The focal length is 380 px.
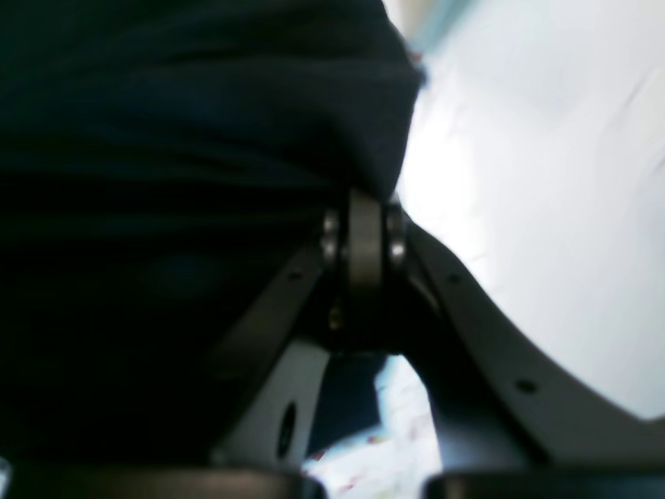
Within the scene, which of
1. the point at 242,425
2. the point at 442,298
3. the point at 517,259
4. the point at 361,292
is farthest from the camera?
the point at 517,259

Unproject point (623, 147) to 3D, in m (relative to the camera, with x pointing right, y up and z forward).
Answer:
(0.287, 0.101, 0.345)

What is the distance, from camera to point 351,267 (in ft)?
0.310

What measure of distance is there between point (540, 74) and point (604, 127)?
83 millimetres

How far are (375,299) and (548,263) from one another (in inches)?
11.91

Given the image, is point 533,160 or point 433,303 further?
point 533,160

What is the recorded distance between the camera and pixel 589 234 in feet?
1.107

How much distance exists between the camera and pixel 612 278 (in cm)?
33.7

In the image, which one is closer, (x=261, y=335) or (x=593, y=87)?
(x=261, y=335)

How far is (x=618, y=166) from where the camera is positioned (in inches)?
13.51

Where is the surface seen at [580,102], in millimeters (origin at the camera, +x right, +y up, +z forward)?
(243, 143, 346)

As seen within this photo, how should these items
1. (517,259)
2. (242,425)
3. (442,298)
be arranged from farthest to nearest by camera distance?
(517,259) > (442,298) > (242,425)

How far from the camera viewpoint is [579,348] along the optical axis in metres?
0.330

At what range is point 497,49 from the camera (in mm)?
342

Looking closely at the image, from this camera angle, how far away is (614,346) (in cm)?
33.4

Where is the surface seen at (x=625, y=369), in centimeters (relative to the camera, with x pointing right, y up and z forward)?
(28.1, -11.6, 33.4)

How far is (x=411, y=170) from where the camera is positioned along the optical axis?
325mm

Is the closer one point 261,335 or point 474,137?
point 261,335

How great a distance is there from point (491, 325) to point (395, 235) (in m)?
0.037

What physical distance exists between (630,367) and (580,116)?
0.815 feet

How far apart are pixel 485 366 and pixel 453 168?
0.978 ft

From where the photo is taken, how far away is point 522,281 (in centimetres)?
32.8

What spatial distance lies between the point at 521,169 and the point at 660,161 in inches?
6.17
